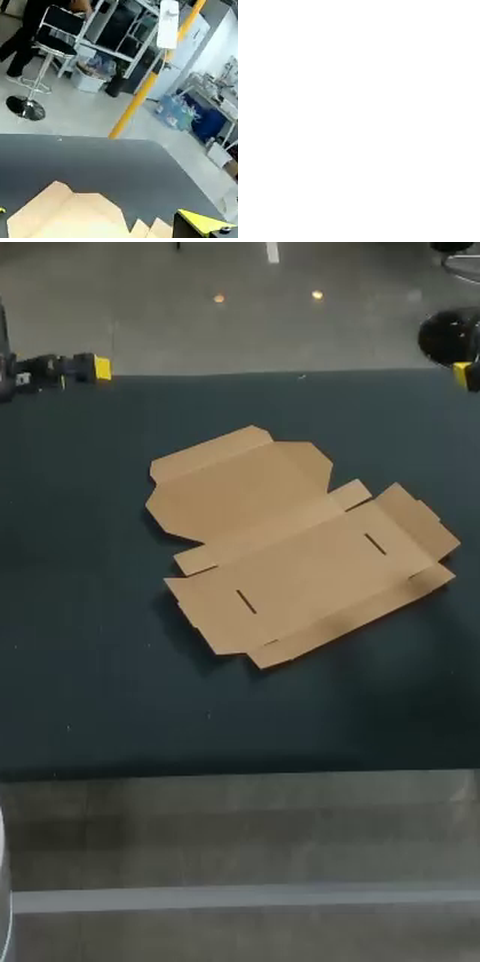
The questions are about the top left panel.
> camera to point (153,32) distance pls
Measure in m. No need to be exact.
3.5
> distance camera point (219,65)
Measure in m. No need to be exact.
4.9
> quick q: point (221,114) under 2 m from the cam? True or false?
false
